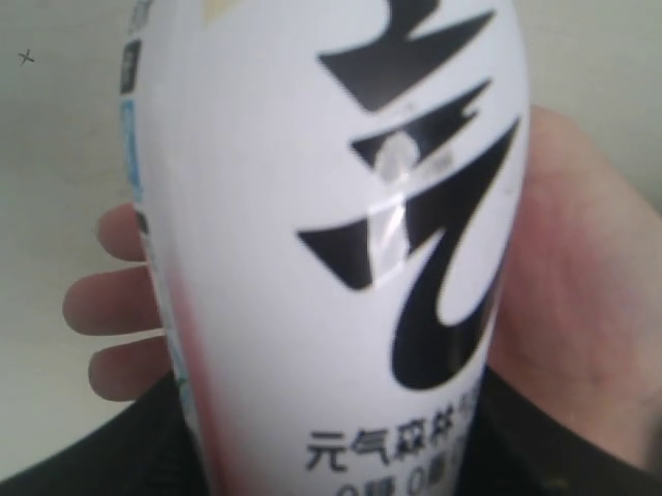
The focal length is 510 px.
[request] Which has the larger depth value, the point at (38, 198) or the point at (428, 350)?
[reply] point at (38, 198)
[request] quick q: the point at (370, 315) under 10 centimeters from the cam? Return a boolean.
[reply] true
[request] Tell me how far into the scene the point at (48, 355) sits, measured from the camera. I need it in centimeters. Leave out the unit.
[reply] 28.5
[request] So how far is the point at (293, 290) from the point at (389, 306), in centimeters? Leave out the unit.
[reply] 1.2
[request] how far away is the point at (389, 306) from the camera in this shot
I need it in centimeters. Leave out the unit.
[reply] 6.1
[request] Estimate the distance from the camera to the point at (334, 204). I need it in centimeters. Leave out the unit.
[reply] 5.8
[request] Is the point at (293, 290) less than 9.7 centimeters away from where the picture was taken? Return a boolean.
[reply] true
